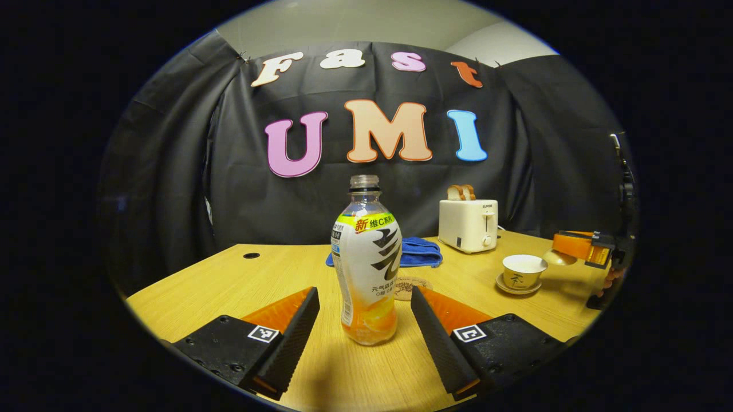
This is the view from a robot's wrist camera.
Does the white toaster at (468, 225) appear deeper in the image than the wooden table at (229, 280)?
yep

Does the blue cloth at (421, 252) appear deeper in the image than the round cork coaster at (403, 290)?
yep

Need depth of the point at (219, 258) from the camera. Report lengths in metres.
The depth is 0.416 m.

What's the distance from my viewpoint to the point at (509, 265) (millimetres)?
Roughly 231 mm.

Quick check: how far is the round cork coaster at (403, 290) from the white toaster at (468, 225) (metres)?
~0.284 m

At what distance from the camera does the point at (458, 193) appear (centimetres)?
Looks like 52.0 cm.

